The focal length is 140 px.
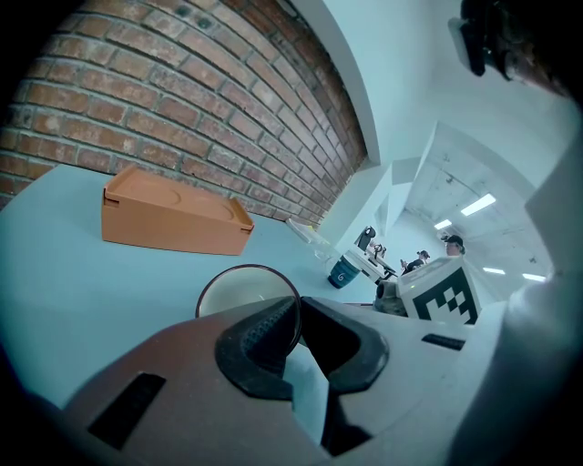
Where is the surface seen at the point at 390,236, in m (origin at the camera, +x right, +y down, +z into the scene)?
(3.330, 0.173, 4.165)

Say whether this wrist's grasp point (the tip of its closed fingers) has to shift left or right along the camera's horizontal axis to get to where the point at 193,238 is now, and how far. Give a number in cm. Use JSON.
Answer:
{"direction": "left", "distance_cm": 16.5}

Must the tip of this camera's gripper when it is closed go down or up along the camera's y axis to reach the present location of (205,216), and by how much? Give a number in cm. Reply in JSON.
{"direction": "up", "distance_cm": 7.6}

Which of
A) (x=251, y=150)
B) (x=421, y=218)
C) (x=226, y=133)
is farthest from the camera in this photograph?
(x=421, y=218)

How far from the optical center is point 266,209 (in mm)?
588

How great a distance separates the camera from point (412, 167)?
2.431 ft

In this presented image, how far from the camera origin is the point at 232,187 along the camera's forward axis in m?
0.433

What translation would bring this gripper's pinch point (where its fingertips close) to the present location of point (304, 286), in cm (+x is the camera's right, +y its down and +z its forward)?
(1.9, 8.1, 20.9)

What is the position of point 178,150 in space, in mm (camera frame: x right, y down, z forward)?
(-296, -209, 264)

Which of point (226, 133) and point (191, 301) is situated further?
point (226, 133)

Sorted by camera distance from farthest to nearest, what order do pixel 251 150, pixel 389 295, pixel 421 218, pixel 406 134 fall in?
pixel 421 218 → pixel 406 134 → pixel 251 150 → pixel 389 295

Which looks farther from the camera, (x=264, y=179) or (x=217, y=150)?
(x=264, y=179)

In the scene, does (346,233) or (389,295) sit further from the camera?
(346,233)

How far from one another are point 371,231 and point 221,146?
236.7cm

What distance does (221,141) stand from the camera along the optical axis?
32.3 centimetres

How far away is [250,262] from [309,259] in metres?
0.245

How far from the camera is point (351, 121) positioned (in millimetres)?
565

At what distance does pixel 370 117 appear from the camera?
18.18 inches

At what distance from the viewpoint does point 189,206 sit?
0.606ft

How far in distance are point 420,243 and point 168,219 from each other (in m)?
5.603

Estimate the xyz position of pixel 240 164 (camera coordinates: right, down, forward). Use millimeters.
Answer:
(-172, -216, 401)

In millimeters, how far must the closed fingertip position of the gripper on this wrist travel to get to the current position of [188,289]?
154

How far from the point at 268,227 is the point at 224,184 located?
0.216m

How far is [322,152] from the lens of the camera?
58.8cm

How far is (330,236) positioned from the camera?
93.1 cm

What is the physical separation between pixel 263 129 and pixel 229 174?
18.1cm

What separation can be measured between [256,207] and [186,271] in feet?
1.347
